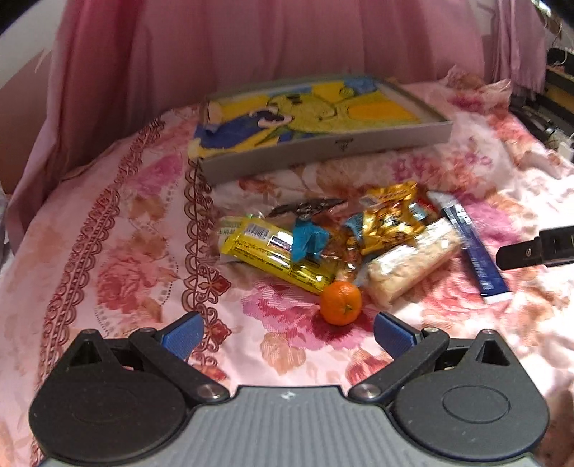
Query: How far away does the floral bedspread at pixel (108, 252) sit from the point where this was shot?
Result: around 0.280 meters
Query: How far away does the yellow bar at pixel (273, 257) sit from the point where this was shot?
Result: around 0.248 meters
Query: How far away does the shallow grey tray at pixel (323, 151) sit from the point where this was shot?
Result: around 0.302 meters
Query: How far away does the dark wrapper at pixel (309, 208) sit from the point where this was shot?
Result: around 0.284 meters
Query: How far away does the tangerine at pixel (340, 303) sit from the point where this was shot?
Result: around 0.214 meters
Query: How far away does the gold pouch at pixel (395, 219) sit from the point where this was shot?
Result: around 0.251 meters
